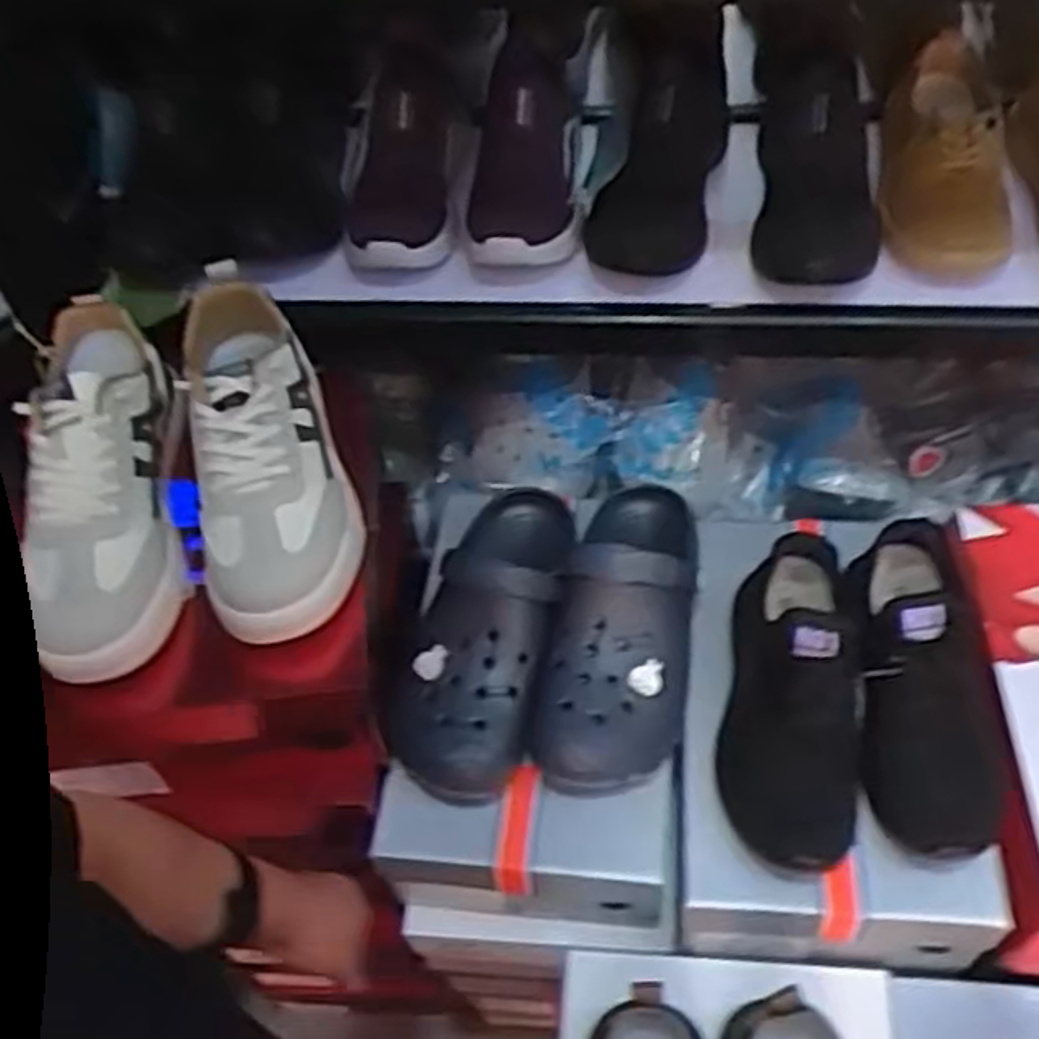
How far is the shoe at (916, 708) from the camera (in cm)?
72.7
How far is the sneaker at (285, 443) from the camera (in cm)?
72.6
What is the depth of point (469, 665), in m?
0.76
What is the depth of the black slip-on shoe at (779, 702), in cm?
72.8
